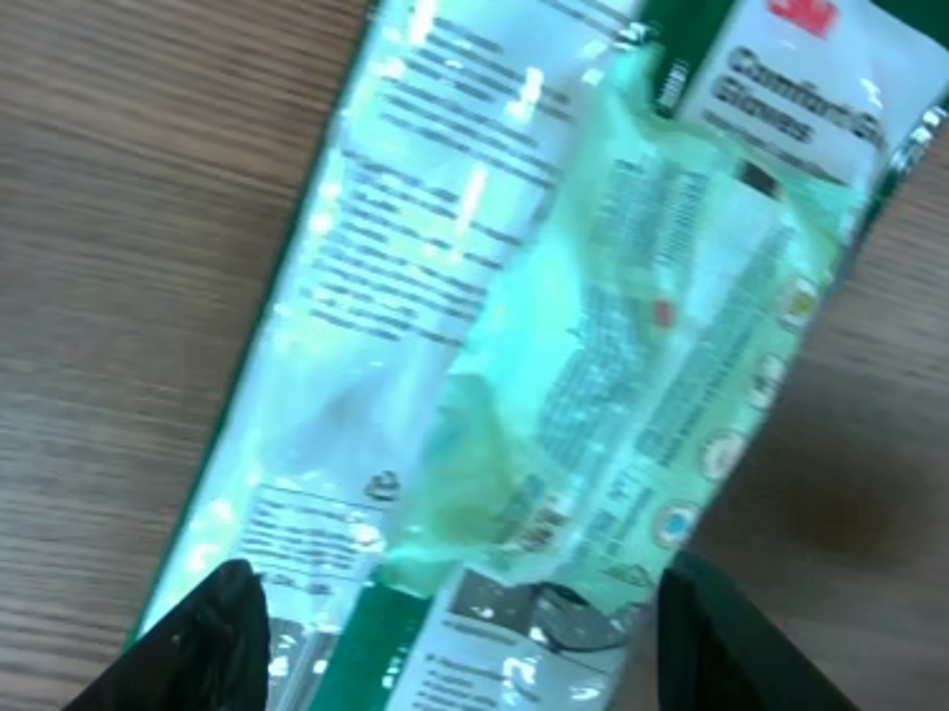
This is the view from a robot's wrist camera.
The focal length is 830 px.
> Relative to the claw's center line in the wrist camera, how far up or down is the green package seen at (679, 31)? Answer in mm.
up by 48
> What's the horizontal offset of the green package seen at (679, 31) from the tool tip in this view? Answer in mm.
right by 48
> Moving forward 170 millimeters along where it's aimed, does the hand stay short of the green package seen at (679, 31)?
no
